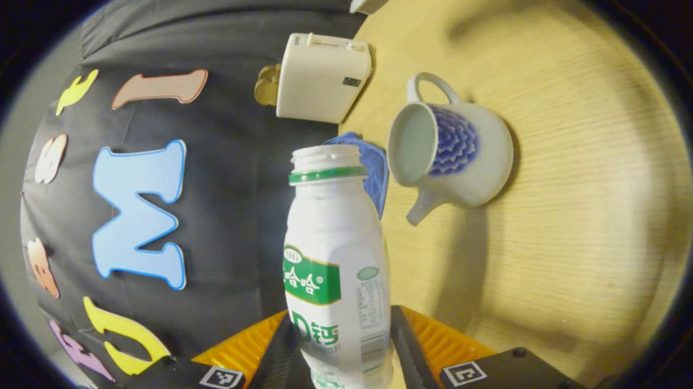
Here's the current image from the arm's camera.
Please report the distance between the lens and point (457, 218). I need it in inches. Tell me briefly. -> The camera is separated from point (457, 218) by 8.5 inches.
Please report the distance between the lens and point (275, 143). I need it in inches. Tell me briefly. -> The camera is separated from point (275, 143) by 24.1 inches.
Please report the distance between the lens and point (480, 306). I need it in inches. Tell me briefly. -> The camera is separated from point (480, 306) by 6.4 inches.
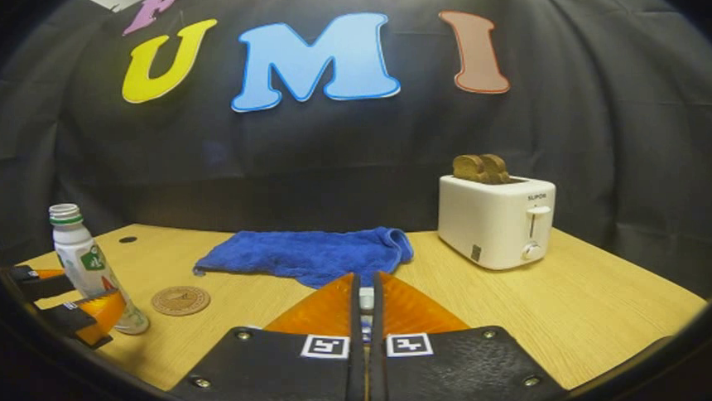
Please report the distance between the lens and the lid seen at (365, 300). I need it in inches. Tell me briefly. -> The camera is separated from the lid seen at (365, 300) by 4.4 inches.
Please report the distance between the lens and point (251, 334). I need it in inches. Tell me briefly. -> The camera is separated from point (251, 334) by 2.7 inches.
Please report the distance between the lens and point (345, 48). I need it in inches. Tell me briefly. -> The camera is separated from point (345, 48) by 15.9 inches.
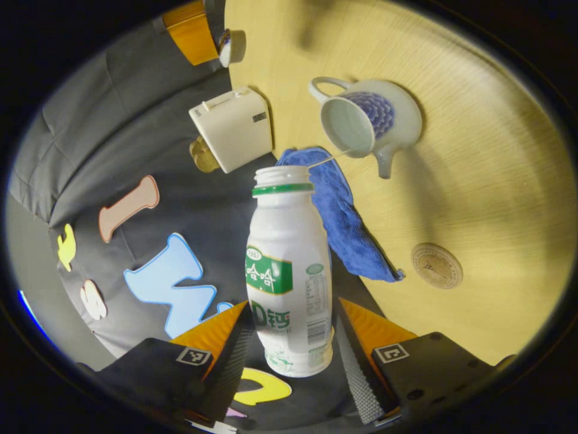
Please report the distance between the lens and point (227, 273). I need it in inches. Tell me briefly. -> The camera is separated from point (227, 273) by 22.1 inches.
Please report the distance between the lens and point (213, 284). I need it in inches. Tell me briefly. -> The camera is separated from point (213, 284) by 21.5 inches.
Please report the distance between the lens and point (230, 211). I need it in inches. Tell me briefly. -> The camera is separated from point (230, 211) by 21.4 inches.
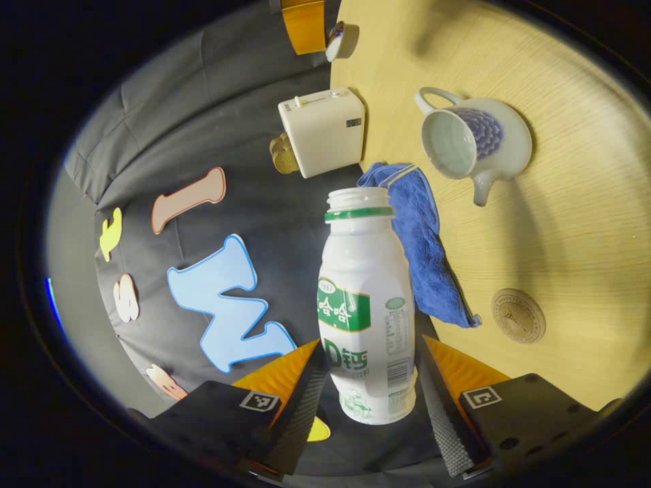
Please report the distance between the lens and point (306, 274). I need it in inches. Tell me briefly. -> The camera is separated from point (306, 274) by 23.1 inches.
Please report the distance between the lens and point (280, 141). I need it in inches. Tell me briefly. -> The camera is separated from point (280, 141) by 19.0 inches.
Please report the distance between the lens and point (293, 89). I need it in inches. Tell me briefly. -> The camera is separated from point (293, 89) by 20.3 inches.
